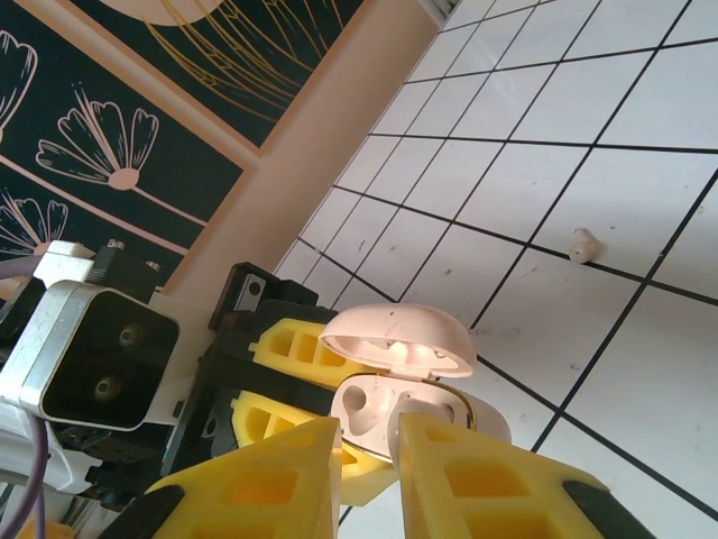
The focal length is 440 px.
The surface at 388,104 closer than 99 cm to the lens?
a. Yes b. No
a
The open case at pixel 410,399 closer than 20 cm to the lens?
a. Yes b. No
a
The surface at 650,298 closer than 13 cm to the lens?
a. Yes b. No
b
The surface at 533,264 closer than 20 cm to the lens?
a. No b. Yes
a
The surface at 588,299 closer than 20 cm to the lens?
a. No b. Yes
a
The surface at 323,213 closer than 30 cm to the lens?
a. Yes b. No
b
